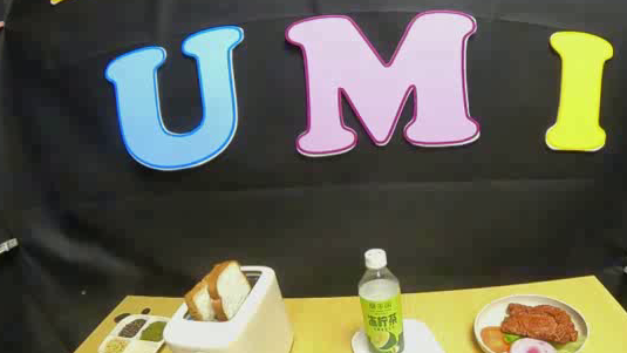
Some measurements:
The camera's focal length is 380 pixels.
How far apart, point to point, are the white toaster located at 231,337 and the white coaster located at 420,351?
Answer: 305 mm.
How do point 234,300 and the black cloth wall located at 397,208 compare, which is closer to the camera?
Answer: Point 234,300.
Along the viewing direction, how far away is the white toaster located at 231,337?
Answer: 448 mm.
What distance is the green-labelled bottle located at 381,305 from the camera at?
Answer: 513 mm.
